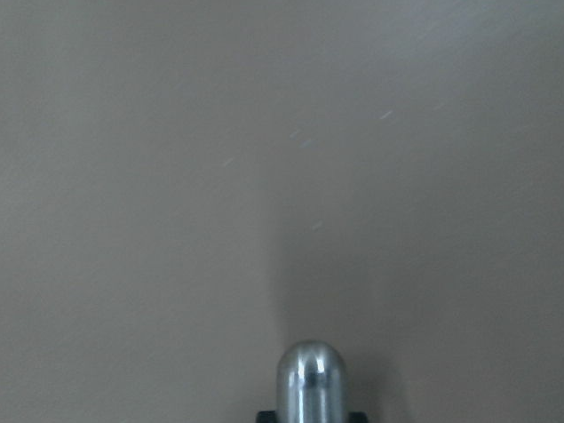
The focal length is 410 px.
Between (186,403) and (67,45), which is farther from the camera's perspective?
(67,45)

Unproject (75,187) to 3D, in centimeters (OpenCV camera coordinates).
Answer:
(-8.6, -1.0, 17.1)

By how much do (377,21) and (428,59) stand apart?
2.8cm

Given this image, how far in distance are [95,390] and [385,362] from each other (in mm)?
114

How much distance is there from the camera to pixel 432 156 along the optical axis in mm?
176

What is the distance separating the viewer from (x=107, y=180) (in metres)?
0.172

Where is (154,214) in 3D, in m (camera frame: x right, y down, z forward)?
(-0.052, 0.001, 0.170)

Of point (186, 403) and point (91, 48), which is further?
point (91, 48)

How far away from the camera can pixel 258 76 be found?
0.179 m

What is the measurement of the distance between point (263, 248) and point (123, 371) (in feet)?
0.237

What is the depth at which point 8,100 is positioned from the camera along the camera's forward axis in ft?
0.576

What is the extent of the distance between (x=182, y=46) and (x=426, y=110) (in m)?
0.110

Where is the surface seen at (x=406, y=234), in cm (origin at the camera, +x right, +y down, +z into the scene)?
(5.2, 0.9, 17.1)

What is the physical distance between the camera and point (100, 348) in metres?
0.162

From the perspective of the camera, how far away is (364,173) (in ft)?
0.572

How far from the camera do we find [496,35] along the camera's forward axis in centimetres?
18.4

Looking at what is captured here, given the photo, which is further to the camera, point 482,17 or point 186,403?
point 482,17

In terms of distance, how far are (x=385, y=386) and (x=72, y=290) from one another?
130 millimetres

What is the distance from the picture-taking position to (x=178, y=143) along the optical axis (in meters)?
0.175

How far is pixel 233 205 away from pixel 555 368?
14.6 cm

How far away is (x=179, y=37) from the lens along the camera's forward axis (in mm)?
181
